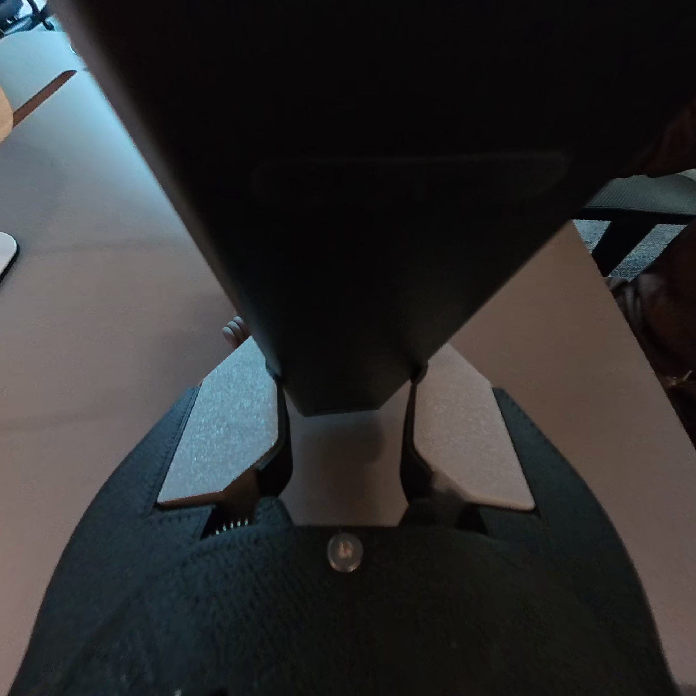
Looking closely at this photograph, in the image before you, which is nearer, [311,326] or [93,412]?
[311,326]

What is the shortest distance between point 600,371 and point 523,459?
6.67 inches

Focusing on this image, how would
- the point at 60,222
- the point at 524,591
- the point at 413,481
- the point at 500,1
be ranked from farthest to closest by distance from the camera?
the point at 60,222
the point at 413,481
the point at 524,591
the point at 500,1

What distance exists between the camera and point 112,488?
0.206 feet

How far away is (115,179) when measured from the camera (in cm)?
28.4

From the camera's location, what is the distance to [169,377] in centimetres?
18.4

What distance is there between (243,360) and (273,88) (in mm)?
85

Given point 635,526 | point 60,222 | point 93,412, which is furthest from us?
point 60,222

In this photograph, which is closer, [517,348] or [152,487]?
[152,487]

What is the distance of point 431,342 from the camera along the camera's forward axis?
0.079 metres

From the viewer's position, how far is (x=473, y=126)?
3.1 cm

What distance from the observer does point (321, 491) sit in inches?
6.04

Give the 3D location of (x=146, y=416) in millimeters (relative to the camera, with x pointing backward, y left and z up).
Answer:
(-172, 118, -40)

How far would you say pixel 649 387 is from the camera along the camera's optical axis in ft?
0.598

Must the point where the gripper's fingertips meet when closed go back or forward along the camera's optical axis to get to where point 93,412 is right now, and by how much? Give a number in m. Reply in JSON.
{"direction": "forward", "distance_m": 0.021}

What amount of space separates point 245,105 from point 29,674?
7.8 cm

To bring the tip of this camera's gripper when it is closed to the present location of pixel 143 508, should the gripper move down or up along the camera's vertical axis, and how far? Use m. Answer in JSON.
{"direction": "down", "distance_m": 0.048}

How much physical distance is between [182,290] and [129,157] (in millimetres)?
203

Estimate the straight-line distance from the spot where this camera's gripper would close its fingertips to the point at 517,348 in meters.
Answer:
0.123

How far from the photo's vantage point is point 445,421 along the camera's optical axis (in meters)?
0.079

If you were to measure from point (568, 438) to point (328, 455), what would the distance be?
13.7cm

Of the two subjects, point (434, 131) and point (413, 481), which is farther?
point (413, 481)

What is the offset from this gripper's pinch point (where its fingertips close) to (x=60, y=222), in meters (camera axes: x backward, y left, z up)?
(-0.102, 0.250, 0.095)

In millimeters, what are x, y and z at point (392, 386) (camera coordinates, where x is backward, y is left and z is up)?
(-110, -17, -14)

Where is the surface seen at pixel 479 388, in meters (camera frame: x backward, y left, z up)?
(-0.090, -0.041, -0.013)

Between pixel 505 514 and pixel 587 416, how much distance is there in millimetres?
159

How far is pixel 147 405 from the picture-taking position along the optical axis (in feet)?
0.574
